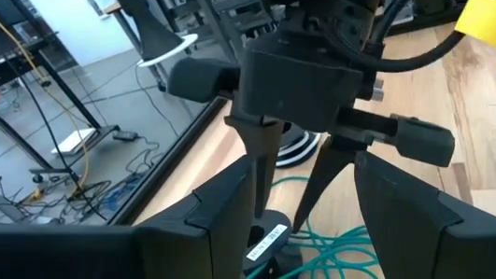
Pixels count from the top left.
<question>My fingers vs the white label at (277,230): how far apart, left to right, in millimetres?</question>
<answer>13 mm to the left</answer>
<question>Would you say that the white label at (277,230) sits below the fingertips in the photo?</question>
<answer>yes</answer>
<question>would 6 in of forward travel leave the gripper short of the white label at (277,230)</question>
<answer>no</answer>
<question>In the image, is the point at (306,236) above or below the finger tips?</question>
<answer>below</answer>
